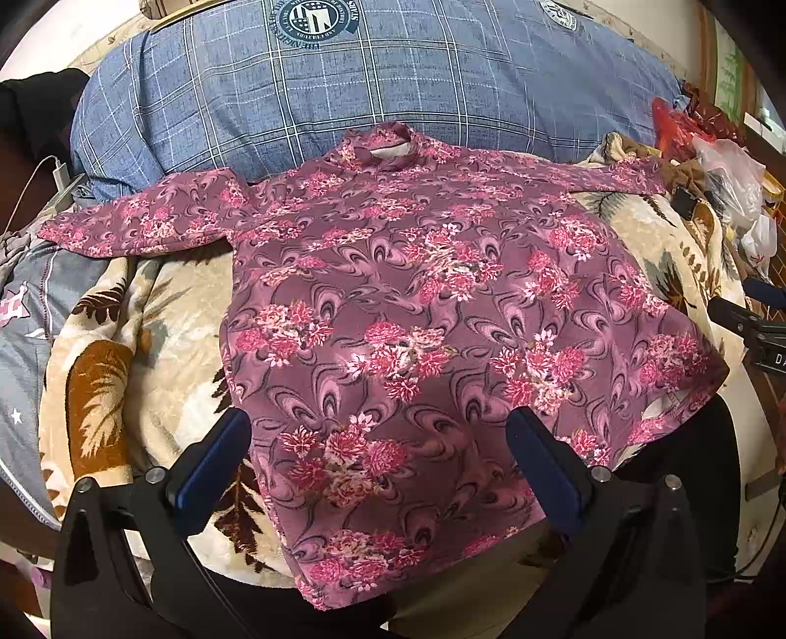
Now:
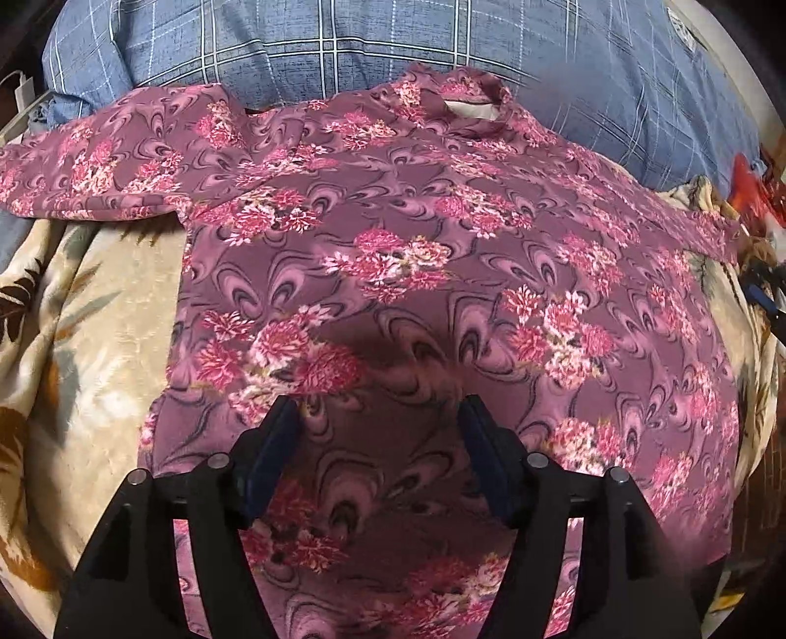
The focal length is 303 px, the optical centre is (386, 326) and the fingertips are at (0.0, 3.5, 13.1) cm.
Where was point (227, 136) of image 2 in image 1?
[241, 199]
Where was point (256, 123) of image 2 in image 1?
[255, 190]
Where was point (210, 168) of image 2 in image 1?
[236, 217]
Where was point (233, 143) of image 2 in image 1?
[245, 204]
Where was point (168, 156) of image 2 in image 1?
[208, 214]
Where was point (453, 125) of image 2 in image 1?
[380, 166]
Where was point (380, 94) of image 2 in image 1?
[330, 157]
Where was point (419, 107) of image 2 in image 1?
[355, 160]
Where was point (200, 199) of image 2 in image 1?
[238, 229]
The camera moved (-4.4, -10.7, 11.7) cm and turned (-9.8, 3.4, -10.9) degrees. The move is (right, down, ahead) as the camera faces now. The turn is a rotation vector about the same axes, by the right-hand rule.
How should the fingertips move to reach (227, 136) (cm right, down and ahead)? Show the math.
In image 1: (241, 199)
Lens distortion: too large to triangulate
Depth by eye: about 19.1 cm
Right of the camera: about -13.3 cm
Down from the camera: about -15.9 cm
From the fingertips = (right, down, depth) - fingertips = (-13.3, -15.9, 19.1) - (0.0, 3.5, 13.1) = (-13.3, -19.4, 6.0) cm
Is that point where the fingertips would close? no
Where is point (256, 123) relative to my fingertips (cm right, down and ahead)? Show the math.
In image 1: (255, 190)
Lens distortion: too large to triangulate
Depth by eye: about 20.4 cm
Right of the camera: about -11.5 cm
Down from the camera: about -17.9 cm
From the fingertips = (right, down, depth) - fingertips = (-11.5, -17.9, 20.4) - (0.0, 3.5, 13.1) = (-11.5, -21.4, 7.3) cm
Is that point where the fingertips would close? no
